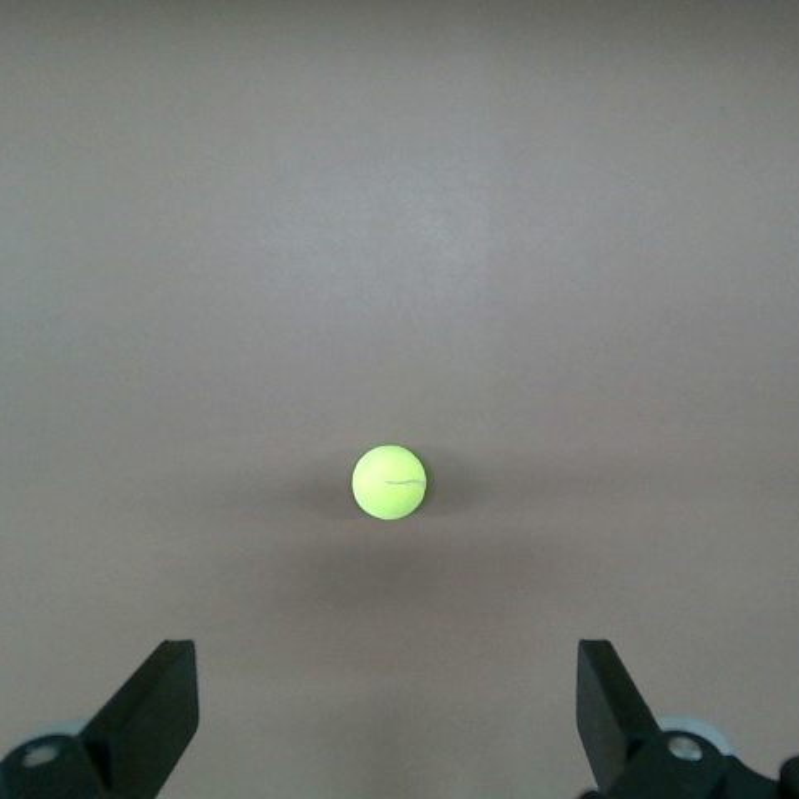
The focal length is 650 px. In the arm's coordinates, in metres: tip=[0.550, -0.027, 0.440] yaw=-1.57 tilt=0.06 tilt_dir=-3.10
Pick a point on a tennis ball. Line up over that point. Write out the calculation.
Tennis ball: at (388, 473)
Going straight down, the gripper lands at: (417, 405)
Offset right in the picture ≈ -0.026 m
Offset up in the picture ≈ -0.055 m
Picture right, in the arm's axes = (cos(yaw), sin(yaw)) = (cos(-1.57), sin(-1.57)) = (0.001, -1.000)
Picture up, in the arm's axes = (-sin(yaw), cos(yaw)) = (1.000, 0.001)
Move = offset right × picture right + offset up × picture up = -0.026 × (0.001, -1.000) + (-0.055) × (1.000, 0.001) = (-0.055, 0.026) m
Goal = tip + move = (0.550, -0.027) + (-0.055, 0.026) = (0.495, -0.001) m
Length of the move = √((-0.055)² + 0.026²) = 0.061 m
Lined up before the move (within 0.02 m)? 0.061 ≥ 0.02, so no
